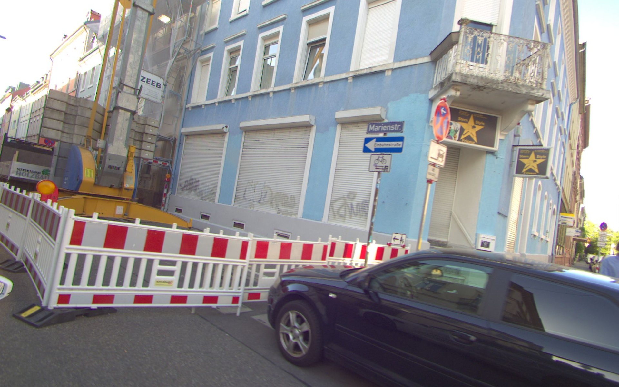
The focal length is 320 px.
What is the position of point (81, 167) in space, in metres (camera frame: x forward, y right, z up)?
(9.05, -6.52, 0.94)

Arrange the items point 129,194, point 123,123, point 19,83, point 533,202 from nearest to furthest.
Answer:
1. point 123,123
2. point 129,194
3. point 533,202
4. point 19,83

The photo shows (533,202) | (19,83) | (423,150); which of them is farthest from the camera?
(19,83)

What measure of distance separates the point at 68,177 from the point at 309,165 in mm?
6975

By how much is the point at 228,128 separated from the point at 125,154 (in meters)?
3.82

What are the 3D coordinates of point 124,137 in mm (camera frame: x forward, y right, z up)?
(9326, -5455, 1815)

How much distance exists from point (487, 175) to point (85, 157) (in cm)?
1083

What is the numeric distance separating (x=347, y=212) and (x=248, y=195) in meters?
4.07

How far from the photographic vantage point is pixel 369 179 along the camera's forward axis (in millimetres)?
7772

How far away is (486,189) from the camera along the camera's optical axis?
7125mm

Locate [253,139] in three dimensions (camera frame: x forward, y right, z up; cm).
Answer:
(1096, -197, 208)

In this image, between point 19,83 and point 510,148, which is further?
point 19,83

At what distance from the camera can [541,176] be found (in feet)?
23.8

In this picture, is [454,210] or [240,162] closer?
[454,210]

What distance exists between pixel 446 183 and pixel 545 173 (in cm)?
208

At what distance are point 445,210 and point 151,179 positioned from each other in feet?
46.1

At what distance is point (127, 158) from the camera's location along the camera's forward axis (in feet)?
31.5

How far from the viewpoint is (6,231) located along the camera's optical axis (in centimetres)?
537

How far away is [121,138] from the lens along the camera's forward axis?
9.29 meters

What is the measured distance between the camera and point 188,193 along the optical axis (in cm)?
1346

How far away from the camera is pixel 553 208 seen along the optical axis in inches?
683

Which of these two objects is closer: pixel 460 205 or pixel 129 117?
pixel 460 205

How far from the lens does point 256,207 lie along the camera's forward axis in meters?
10.4
